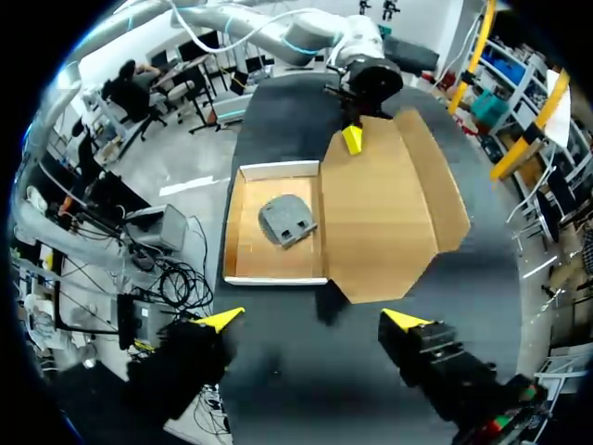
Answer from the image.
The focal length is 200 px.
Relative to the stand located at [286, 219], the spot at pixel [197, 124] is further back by 126.0 cm.
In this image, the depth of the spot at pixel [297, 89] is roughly 47.8 cm.
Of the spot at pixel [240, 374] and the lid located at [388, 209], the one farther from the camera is the spot at pixel [240, 374].
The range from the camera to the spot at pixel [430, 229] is 14.2 cm.
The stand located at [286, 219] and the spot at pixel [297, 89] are 47.1 cm apart.
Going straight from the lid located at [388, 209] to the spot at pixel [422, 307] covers 19.4 cm.
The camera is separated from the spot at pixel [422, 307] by 26.9 cm.
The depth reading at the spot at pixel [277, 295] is 28.0 cm.
